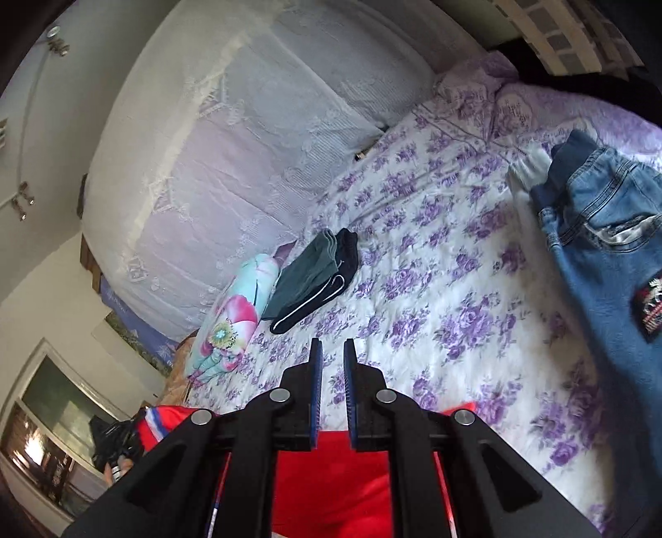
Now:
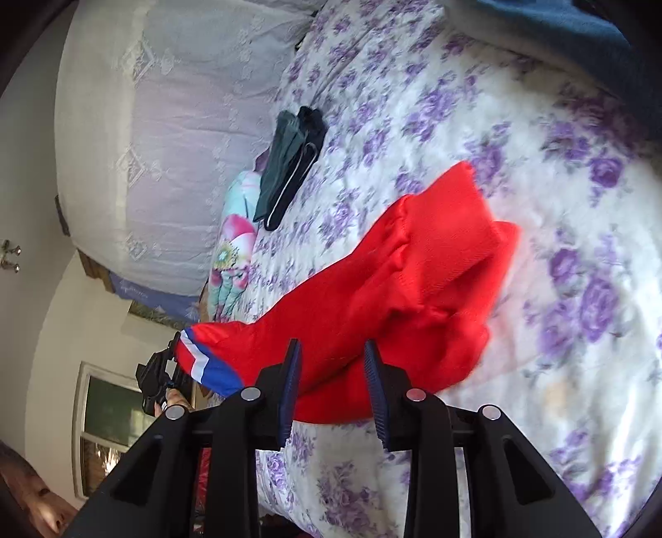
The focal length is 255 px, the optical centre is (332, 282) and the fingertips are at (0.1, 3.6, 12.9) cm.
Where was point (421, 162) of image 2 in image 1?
[442, 380]
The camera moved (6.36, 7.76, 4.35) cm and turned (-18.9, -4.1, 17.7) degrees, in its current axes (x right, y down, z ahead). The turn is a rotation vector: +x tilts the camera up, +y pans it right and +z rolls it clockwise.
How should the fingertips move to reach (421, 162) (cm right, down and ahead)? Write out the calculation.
Match in image 1: (442, 380)
Lens distortion: too large to triangulate
Depth ≈ 17.6 cm
Right of the camera ≈ 7.0 cm
Down from the camera ≈ -9.4 cm
Offset = (right, down, depth) - fingertips = (7.0, -9.4, 17.6) - (0.1, 3.6, 12.9) = (6.9, -13.0, 4.7) cm
Would closing now pinch that exact spot? no
